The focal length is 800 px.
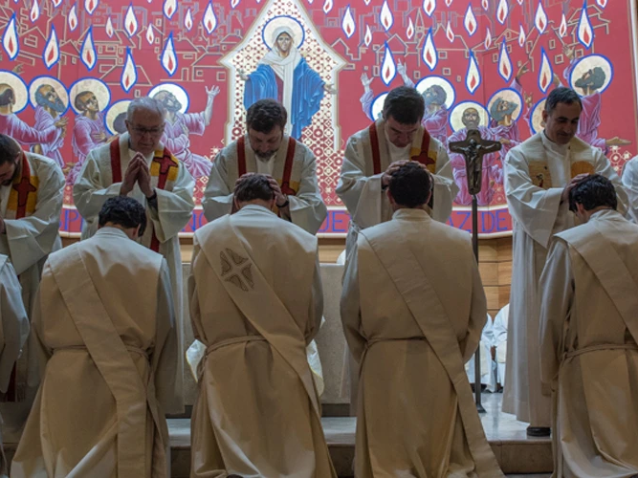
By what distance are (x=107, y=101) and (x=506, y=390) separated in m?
7.06

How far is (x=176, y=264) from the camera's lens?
17.8 feet

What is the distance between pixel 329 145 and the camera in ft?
34.2

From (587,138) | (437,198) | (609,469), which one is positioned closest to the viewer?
(609,469)

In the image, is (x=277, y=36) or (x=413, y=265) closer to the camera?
(x=413, y=265)

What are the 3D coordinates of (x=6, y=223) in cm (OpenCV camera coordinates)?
(-191, -10, 497)

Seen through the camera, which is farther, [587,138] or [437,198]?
[587,138]

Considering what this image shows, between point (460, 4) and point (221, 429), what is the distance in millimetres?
8423

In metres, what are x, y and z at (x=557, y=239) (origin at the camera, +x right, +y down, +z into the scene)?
(1.24, 0.00, 4.12)

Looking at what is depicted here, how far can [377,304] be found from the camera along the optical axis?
152 inches

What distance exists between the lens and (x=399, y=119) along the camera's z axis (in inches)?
194

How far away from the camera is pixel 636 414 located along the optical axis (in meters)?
3.82

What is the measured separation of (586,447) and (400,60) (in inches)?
295

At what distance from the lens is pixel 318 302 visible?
4105 mm

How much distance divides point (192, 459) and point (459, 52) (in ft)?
26.4

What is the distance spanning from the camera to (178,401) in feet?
13.9

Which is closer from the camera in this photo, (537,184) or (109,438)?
(109,438)

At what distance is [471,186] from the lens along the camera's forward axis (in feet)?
19.2

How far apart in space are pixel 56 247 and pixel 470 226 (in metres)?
5.93

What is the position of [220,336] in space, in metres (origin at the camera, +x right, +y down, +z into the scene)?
(-0.48, 0.47, 3.90)

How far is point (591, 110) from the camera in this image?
29.9 feet

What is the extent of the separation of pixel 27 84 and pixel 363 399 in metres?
7.56

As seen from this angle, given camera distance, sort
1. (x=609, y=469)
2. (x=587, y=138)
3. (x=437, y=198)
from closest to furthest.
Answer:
(x=609, y=469) < (x=437, y=198) < (x=587, y=138)
